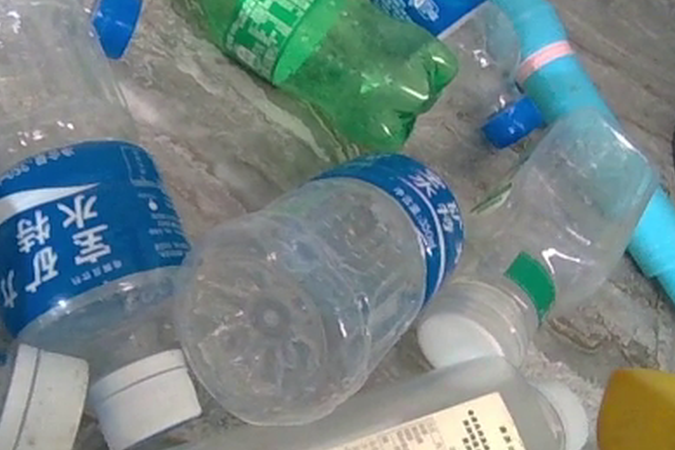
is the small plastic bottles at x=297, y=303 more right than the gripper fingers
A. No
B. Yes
B

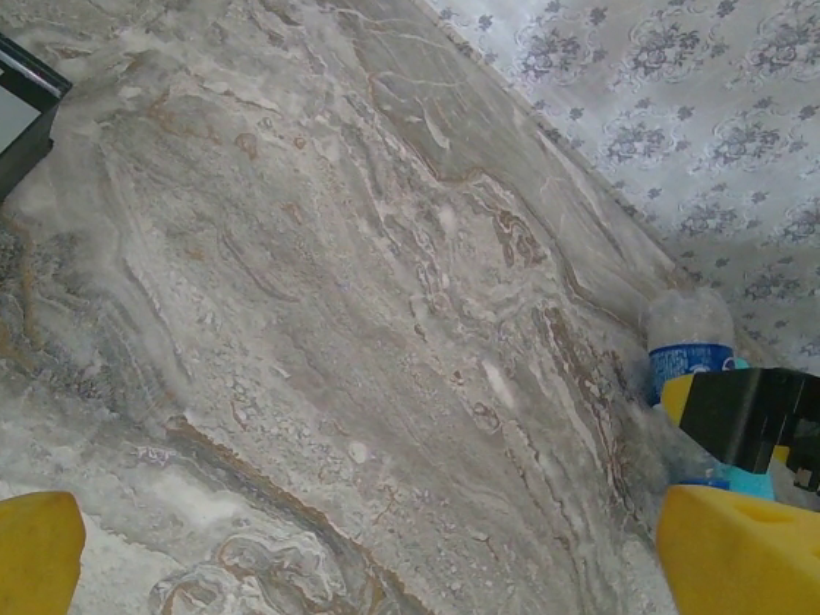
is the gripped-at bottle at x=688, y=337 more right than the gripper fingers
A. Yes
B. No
A

